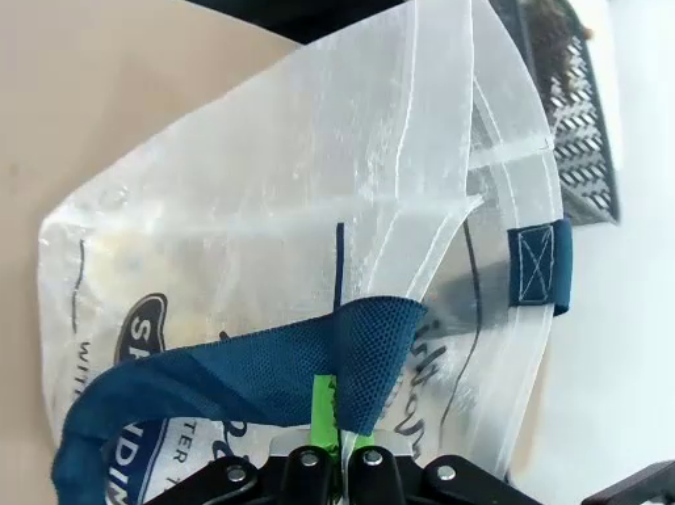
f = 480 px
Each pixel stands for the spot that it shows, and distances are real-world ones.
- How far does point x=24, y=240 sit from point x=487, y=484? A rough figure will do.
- Looks like 13 inches.
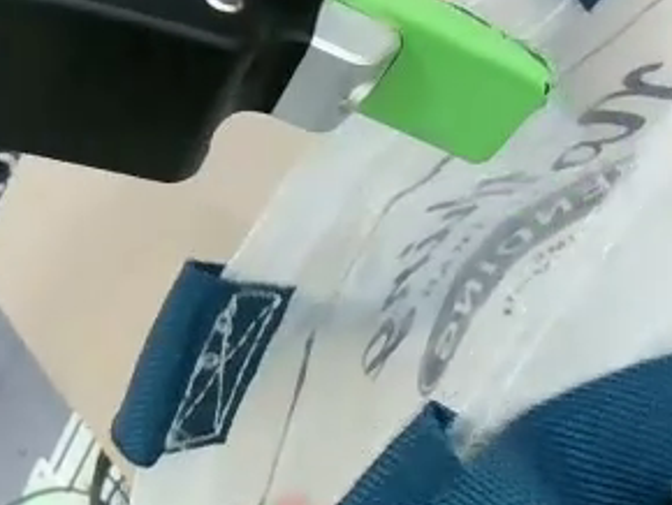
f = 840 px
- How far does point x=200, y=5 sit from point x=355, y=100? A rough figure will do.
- Looks like 1 inch.
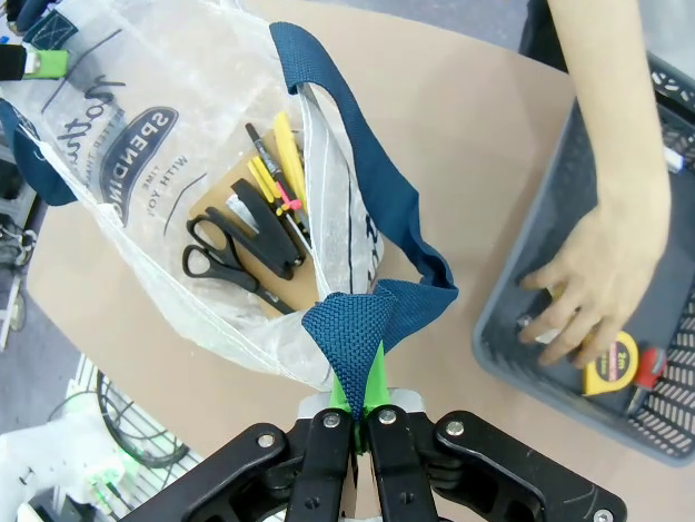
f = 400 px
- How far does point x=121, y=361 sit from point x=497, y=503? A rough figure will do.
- Looks like 22 inches.
